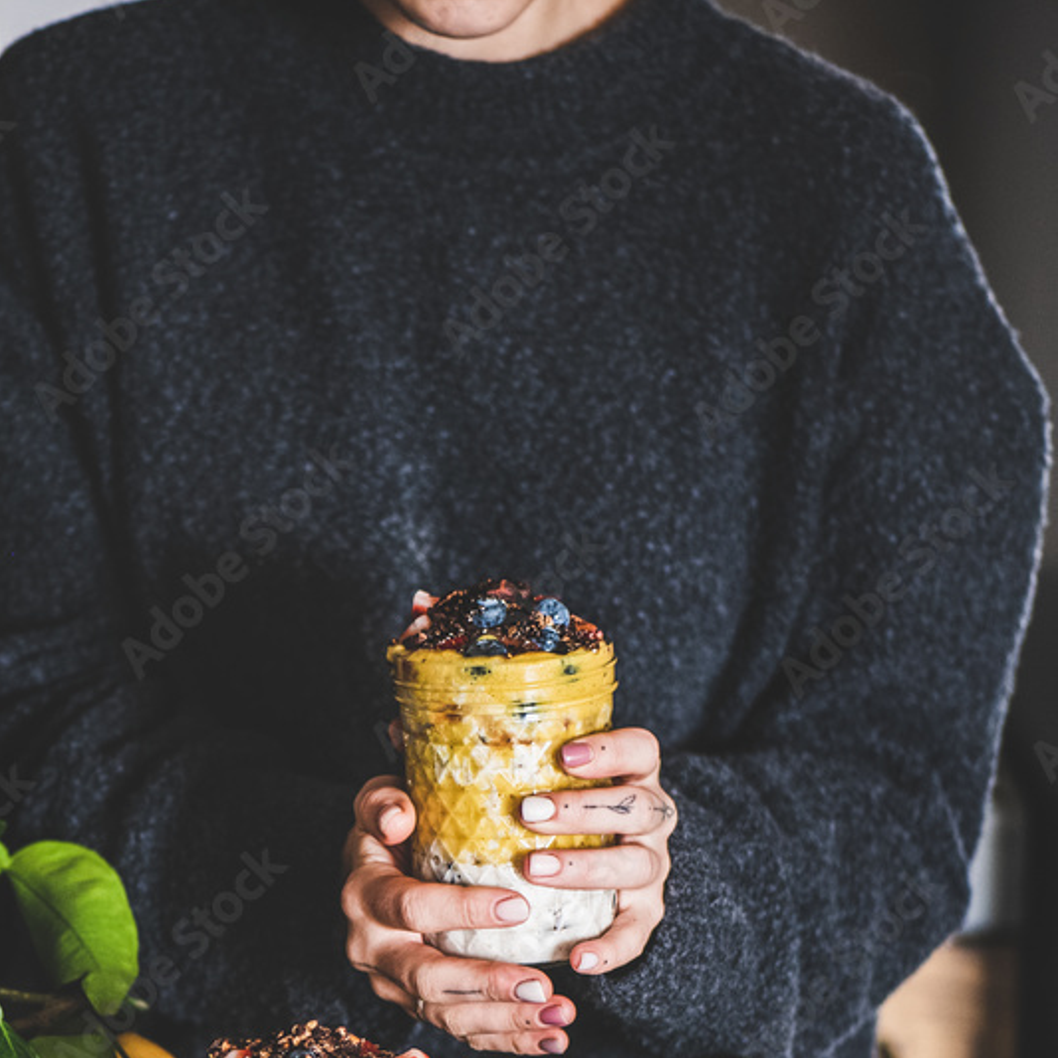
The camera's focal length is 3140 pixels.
In the real world, how long is the glass of layered dessert at x=501, y=753, in metres? Digits only.
0.15

I'm curious how wide the glass of layered dessert at x=501, y=753 is. Measure in metres. Digits only.
0.08

